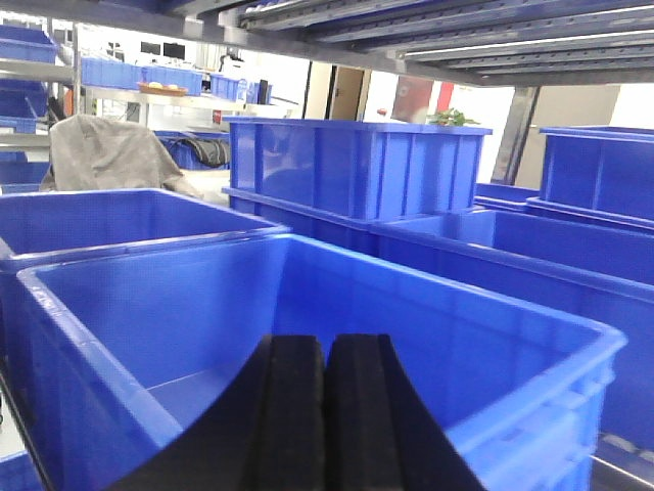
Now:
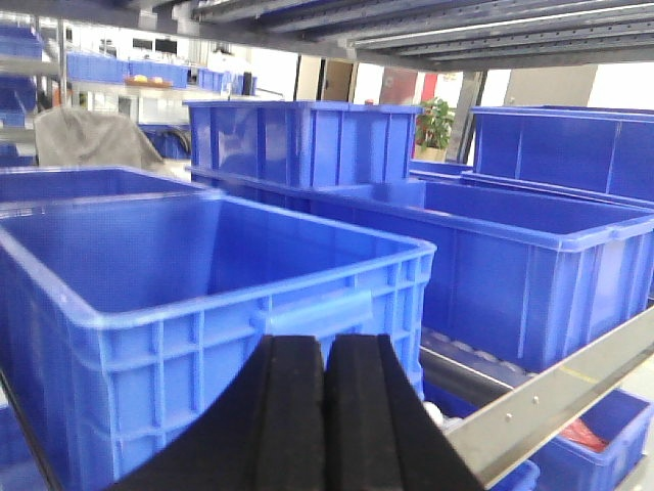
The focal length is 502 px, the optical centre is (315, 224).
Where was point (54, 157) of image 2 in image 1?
[70, 168]
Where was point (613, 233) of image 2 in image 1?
out of view
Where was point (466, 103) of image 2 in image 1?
[516, 120]
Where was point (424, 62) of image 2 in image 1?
[472, 76]
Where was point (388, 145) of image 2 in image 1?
[455, 170]
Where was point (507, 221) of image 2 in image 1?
[597, 261]
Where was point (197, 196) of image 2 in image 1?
[261, 234]
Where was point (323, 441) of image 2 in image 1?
on the gripper
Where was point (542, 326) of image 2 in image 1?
out of view
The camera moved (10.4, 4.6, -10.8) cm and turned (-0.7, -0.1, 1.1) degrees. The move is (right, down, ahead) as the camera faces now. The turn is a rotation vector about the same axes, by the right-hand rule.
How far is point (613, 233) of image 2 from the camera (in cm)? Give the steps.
Same point in image 1: out of view, so can't triangulate
Depth by eye ~ 60.8 cm
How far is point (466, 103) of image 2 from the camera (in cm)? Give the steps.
Same point in image 1: (516, 120)
Lens distortion: small
Without the rotation = (516, 120) rotated by (0.7, 0.1, -1.1) degrees = (515, 110)
Parallax in x = 515 - 466 = 49 px
Pixels from centre = 515 - 315 = 200 px
Depth = (focal length * move right - pixels from centre * move ahead) / parallax = (502 * 10.4 - 200 * (-10.8)) / 49 = (5220.8 - (-2160)) / 49 = 7380.8 / 49 = 150.6 cm
